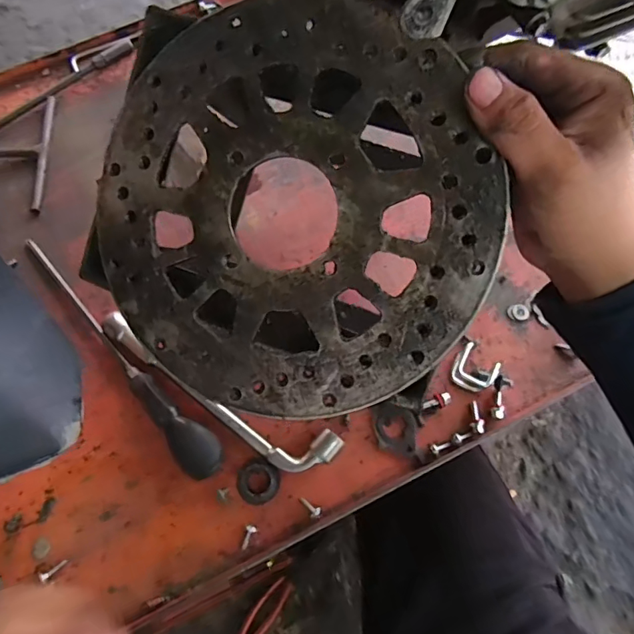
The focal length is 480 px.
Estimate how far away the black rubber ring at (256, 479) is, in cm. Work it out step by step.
Edges: (258, 459), (258, 505)
Physical span ≈ 3.8 cm
Span in the image = 505 - 459 = 46 px
Distance from the camera = focal length * physical span / span in the image = 480 * 3.8 / 46 = 39.7 cm
